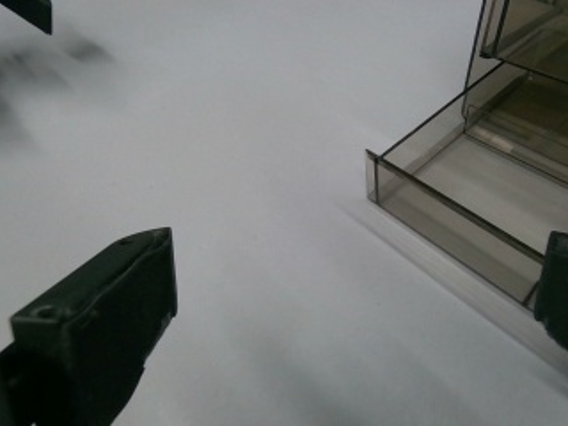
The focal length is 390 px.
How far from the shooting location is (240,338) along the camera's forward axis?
0.145 m

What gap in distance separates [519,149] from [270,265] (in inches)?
5.30

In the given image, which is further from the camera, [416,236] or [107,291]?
[416,236]

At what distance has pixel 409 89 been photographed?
0.747 feet

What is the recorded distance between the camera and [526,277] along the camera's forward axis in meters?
0.139

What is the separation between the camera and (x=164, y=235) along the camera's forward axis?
3.38 inches

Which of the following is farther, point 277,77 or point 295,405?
point 277,77

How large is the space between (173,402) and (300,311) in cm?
5.3

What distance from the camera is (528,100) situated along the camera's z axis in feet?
0.667

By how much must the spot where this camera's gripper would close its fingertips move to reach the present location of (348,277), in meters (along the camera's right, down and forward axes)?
(0.008, 0.019, 0.041)

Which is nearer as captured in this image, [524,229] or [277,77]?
[524,229]

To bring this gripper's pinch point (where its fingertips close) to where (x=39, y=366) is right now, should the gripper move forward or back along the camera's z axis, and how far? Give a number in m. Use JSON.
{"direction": "back", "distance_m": 0.054}

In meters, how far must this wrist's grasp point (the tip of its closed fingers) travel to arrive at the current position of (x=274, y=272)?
0.057

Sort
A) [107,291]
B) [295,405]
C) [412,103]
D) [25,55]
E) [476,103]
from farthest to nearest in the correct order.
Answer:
1. [25,55]
2. [412,103]
3. [476,103]
4. [295,405]
5. [107,291]

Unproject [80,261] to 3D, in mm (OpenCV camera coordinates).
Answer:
(-92, 22, 184)

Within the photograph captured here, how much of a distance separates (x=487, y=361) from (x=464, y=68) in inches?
7.32

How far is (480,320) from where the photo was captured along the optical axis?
13.2 centimetres

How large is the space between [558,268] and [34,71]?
38.1 cm

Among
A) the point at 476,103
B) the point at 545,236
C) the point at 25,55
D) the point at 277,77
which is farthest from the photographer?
the point at 25,55

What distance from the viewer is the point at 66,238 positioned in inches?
7.69

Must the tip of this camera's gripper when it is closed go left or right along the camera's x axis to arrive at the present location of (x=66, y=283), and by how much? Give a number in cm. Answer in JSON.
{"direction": "left", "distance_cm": 5.4}

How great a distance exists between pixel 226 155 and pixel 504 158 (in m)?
0.144

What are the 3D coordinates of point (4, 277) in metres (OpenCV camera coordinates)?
(-0.127, 0.030, 0.186)

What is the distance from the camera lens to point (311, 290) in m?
0.152

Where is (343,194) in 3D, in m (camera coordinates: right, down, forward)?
(0.028, -0.009, 0.182)

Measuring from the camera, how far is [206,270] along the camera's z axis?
0.168m

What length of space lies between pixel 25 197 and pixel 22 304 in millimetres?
74
